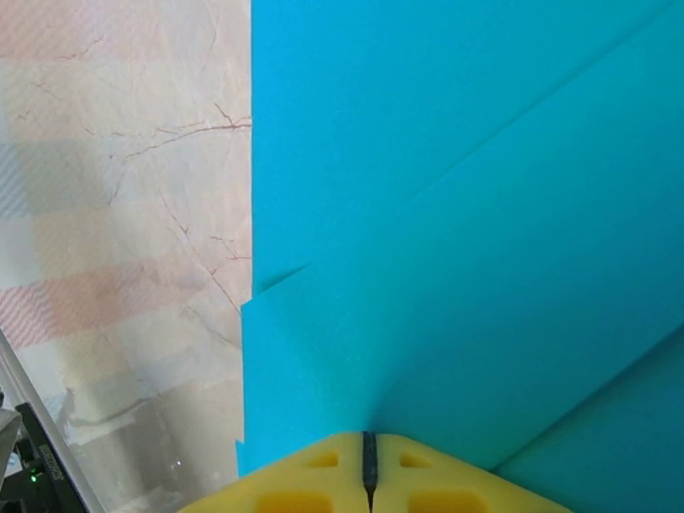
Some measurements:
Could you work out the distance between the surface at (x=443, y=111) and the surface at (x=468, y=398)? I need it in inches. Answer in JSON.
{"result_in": 1.6}
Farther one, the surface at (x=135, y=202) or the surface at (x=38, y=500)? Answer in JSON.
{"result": "surface at (x=38, y=500)"}
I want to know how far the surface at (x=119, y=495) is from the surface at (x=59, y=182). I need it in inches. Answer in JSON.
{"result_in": 6.6}
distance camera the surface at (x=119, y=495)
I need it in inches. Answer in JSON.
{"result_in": 10.9}
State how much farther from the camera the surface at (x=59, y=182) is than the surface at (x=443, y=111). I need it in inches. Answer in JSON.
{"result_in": 5.9}
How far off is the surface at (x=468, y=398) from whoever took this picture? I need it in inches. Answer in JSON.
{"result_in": 2.9}
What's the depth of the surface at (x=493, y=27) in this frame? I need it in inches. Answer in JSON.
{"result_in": 2.3}
